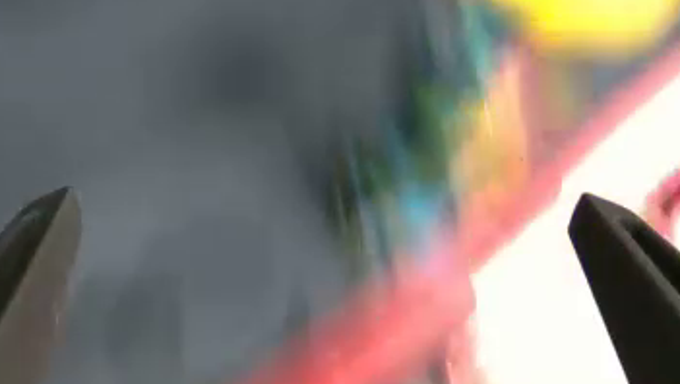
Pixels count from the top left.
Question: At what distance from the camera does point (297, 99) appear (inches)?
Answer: 15.6 in

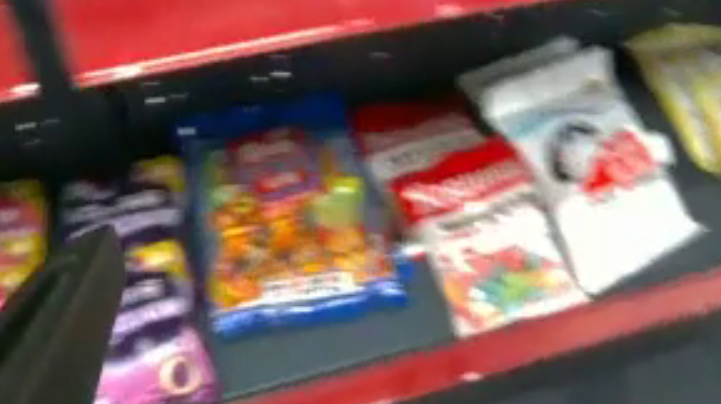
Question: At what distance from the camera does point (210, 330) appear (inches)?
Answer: 25.0 in

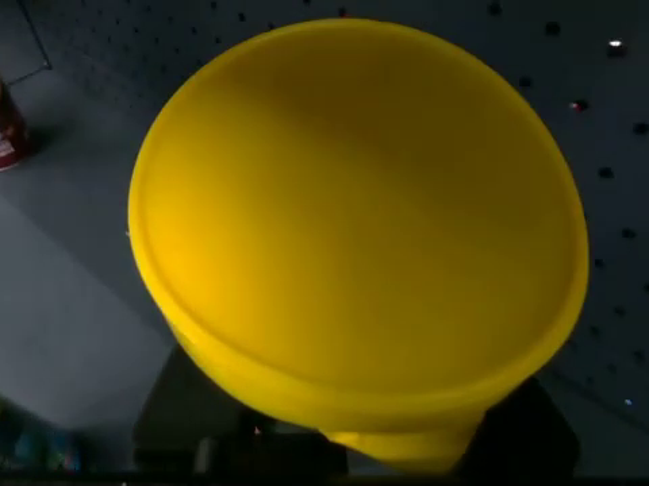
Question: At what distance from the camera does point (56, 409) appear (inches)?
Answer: 10.8 in

